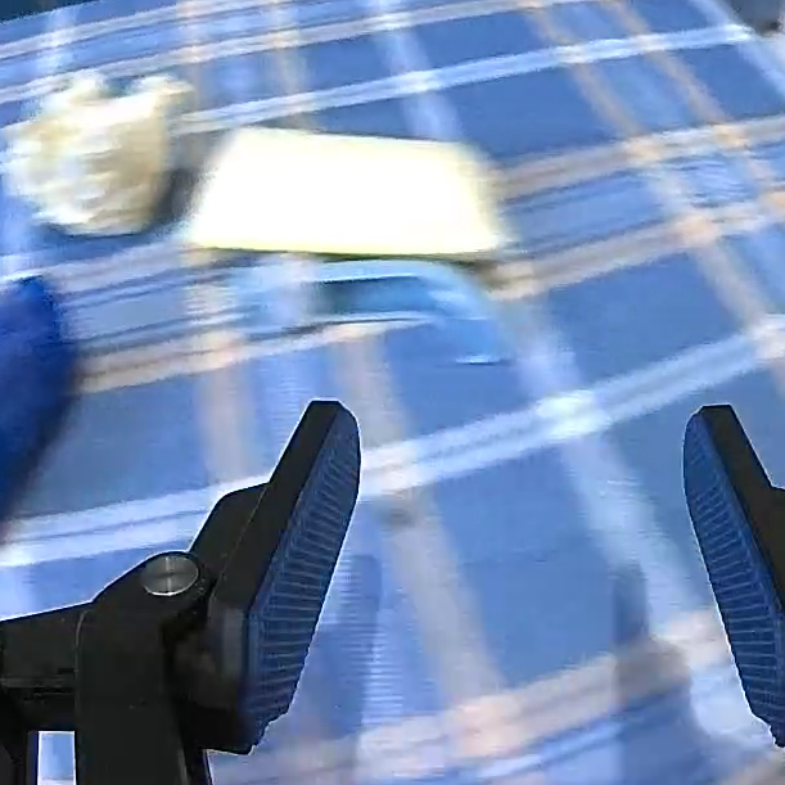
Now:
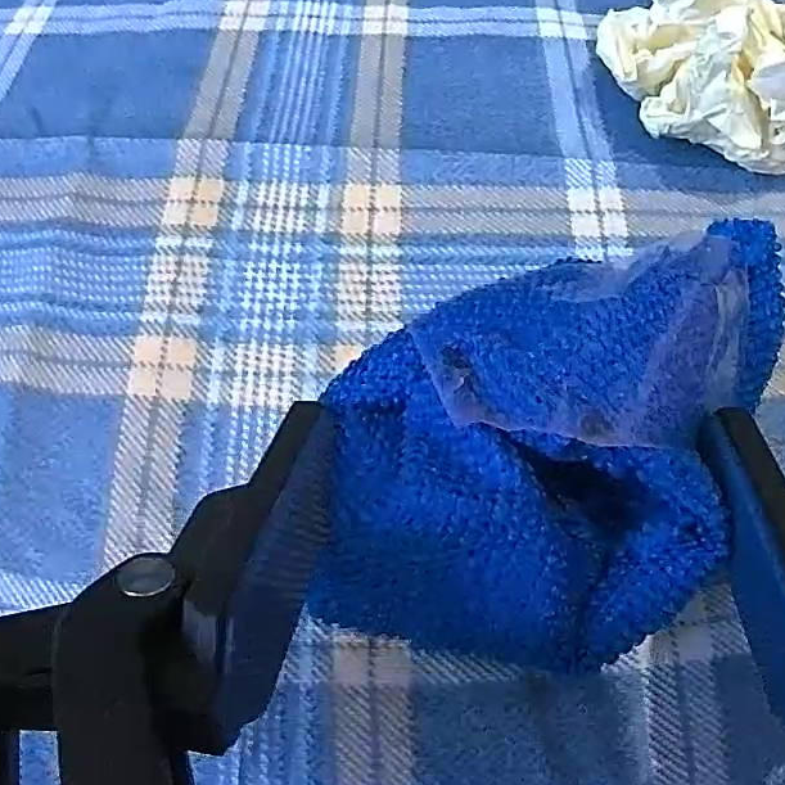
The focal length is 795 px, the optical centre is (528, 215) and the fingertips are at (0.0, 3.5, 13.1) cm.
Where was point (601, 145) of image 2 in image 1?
[29, 241]
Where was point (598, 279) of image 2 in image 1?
out of view
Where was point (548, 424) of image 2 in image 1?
out of view
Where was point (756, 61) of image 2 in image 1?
[54, 164]
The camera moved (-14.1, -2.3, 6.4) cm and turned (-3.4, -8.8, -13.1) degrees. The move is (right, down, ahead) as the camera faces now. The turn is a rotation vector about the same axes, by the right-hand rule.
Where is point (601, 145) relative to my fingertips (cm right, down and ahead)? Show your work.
Same point in image 1: (29, 241)
Lens distortion: too large to triangulate
Estimated depth ≈ 18.2 cm
Right of the camera = (x - centre x) * depth / focal length = (601 - 528) * 18.2 / 795 = 1.7 cm
Down from the camera = (y - centre y) * depth / focal length = (145 - 215) * 18.2 / 795 = -1.6 cm
From the fingertips = (right, down, depth) - fingertips = (1.7, -1.6, 18.2) - (0.0, 3.5, 13.1) = (1.7, -5.1, 5.1) cm
If I closed now, would that point be between the fingertips? no
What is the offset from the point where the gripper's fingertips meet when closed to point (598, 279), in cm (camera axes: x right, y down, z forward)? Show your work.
Same point in image 1: out of view, so can't triangulate
Estimated depth ≈ 12.4 cm
Right of the camera = (x - centre x) * depth / focal length = (598 - 528) * 12.4 / 795 = 1.1 cm
Down from the camera = (y - centre y) * depth / focal length = (279 - 215) * 12.4 / 795 = 1.0 cm
From the fingertips = (right, down, depth) - fingertips = (1.1, 1.0, 12.4) - (0.0, 3.5, 13.1) = (1.1, -2.5, -0.7) cm
If I closed now, would that point be between the fingertips? no
